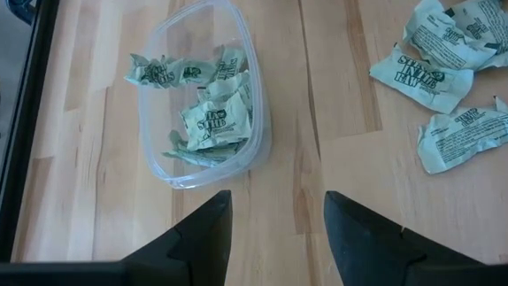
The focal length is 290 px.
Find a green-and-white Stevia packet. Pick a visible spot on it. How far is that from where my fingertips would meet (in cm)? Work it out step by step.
Where the fingertips would meet: at (279, 204), depth ≈ 11.0 cm
Green-and-white Stevia packet: at (464, 133), depth ≈ 16.2 cm
Ahead = object depth - fingertip depth = 16.2 - 11.0 = 5.2 cm
Right of the fingertips ≈ 11.0 cm
Down from the fingertips ≈ -3.1 cm
Distance = √(ahead² + right² + down²) = √(5.2² + 11.0² + (-3.1)²) = 12.6 cm
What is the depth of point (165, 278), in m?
0.05
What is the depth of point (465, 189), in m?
0.16
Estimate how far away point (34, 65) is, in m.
0.38
